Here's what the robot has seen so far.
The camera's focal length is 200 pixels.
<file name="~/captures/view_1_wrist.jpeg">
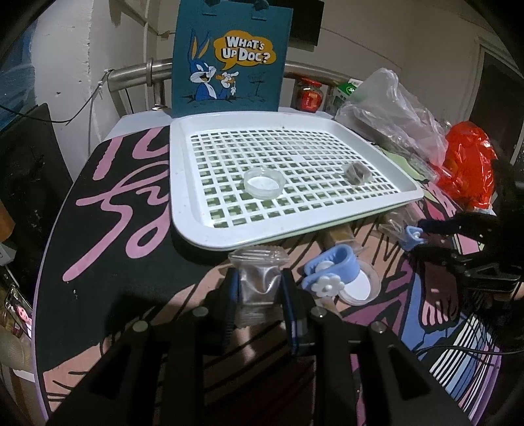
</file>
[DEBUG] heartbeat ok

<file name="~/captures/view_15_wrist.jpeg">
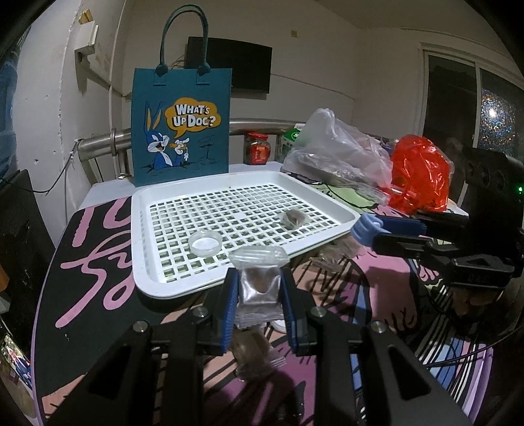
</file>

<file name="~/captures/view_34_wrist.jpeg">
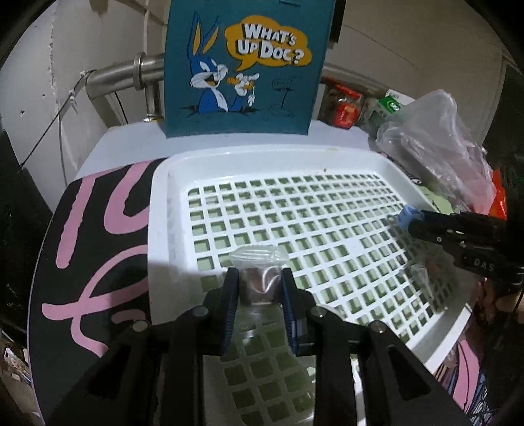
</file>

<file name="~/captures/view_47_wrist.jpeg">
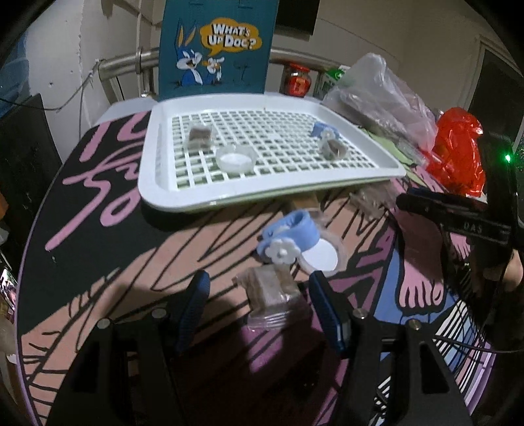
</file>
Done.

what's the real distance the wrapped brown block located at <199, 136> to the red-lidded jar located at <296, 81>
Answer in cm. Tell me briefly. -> roughly 43.8 centimetres
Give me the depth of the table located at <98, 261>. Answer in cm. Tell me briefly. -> Approximately 11.7 centimetres.
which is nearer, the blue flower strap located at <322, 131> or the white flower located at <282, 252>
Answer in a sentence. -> The white flower is closer.
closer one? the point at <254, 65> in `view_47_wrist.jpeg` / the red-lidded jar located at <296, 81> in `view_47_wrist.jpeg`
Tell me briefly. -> The point at <254, 65> in `view_47_wrist.jpeg`, it seems.
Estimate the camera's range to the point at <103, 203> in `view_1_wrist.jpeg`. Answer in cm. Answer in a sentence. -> The depth is 17.3 centimetres.
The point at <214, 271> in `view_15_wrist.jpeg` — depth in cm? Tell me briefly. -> Close to 17.2 centimetres.
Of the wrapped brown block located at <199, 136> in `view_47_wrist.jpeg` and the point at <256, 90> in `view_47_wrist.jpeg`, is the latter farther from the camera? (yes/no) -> Yes.
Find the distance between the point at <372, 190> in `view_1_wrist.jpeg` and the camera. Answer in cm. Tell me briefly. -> Approximately 23.3 centimetres.
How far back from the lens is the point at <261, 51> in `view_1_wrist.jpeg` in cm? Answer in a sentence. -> The camera is 33.6 centimetres from the point at <261, 51> in `view_1_wrist.jpeg`.
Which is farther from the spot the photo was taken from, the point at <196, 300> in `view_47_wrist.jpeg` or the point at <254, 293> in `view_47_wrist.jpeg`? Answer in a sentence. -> The more distant is the point at <254, 293> in `view_47_wrist.jpeg`.
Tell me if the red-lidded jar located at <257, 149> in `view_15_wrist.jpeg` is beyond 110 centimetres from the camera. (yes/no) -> No.
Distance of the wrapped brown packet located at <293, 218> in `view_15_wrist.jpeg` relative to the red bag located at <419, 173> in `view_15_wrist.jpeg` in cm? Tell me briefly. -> roughly 37.2 centimetres
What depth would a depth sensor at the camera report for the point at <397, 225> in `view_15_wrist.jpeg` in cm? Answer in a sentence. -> I'd say 15.9 centimetres.
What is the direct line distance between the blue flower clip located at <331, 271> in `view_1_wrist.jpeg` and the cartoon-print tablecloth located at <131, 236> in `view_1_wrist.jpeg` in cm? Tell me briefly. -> Around 16.5 centimetres.
